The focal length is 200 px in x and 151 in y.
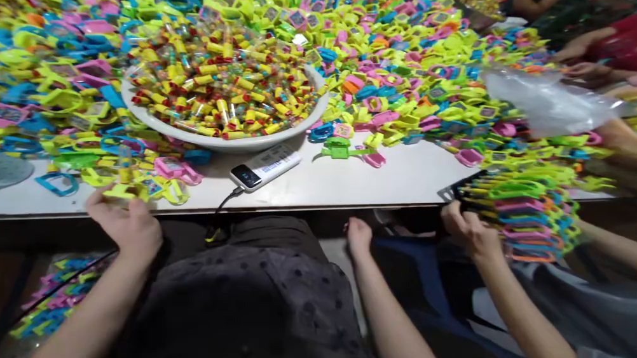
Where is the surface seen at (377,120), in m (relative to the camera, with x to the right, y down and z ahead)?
(0.149, -0.202, 0.512)

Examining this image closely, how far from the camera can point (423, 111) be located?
1.635 ft

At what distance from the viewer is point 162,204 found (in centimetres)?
33.1

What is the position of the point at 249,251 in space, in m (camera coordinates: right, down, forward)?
(-0.136, 0.184, 0.396)

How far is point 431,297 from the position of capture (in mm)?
744

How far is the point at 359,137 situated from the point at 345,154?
9.8 centimetres

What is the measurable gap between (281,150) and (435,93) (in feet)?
1.430

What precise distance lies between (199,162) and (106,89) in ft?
0.723

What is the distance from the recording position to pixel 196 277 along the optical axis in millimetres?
325

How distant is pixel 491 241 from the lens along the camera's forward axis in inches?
18.01

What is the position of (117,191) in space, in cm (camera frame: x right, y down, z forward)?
(-24.4, 2.2, 21.0)

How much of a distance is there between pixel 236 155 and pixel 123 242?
23.9cm

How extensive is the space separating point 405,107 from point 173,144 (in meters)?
0.538

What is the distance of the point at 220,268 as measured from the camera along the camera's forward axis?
1.158 ft

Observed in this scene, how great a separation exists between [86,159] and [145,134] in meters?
0.109

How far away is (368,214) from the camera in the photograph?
1088 millimetres

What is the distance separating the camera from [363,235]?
0.513 m

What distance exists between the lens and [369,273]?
45.2 centimetres
